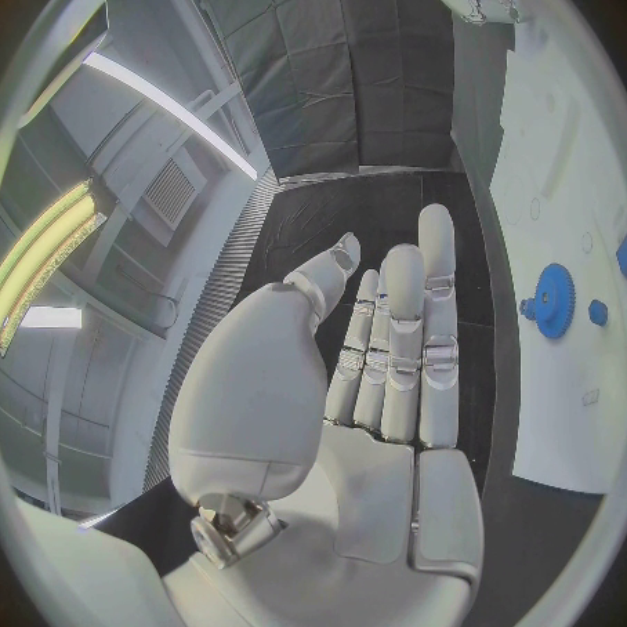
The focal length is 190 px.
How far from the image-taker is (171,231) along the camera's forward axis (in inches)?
55.83

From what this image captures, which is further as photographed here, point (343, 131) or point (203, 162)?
point (203, 162)

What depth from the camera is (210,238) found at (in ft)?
4.94

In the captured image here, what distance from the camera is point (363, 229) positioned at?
900mm

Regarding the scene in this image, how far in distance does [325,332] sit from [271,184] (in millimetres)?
1225

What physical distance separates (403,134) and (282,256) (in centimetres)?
92.3

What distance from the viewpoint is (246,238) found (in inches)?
50.42

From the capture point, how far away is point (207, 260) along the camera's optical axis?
1.42m

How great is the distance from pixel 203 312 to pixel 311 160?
1.12m

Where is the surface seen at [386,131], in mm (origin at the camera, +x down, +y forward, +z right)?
(-845, 842, 417)

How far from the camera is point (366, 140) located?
91.3cm

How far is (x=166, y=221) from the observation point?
4.382 ft

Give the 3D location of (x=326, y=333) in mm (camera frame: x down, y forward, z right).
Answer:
(65, 765, 54)

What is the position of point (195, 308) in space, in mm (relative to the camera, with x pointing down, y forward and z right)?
(-32, 1277, -912)

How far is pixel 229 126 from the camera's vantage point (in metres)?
1.70

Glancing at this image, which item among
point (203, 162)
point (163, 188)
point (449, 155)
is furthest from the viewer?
point (203, 162)

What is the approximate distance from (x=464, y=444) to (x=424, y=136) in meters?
1.25

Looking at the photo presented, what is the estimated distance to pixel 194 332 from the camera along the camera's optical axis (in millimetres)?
1203

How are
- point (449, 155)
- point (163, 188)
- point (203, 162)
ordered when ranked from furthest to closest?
point (203, 162)
point (163, 188)
point (449, 155)

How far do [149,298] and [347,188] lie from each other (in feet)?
6.04

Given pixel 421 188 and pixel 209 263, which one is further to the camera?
pixel 209 263

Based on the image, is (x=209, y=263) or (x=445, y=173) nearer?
(x=445, y=173)

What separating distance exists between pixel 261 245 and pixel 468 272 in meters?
1.14
